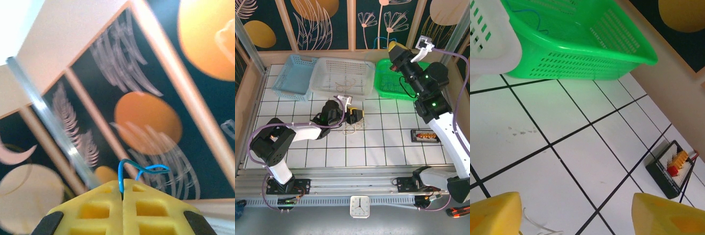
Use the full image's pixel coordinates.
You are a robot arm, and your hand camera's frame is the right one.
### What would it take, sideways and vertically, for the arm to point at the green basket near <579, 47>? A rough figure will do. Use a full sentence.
To center the green basket near <579, 47> on the tool axis, the gripper moves 1 cm to the right and 4 cm up.

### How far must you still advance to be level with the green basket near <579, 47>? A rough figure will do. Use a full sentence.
Along where the gripper points, the separation between its tips and the green basket near <579, 47> is 20 cm.

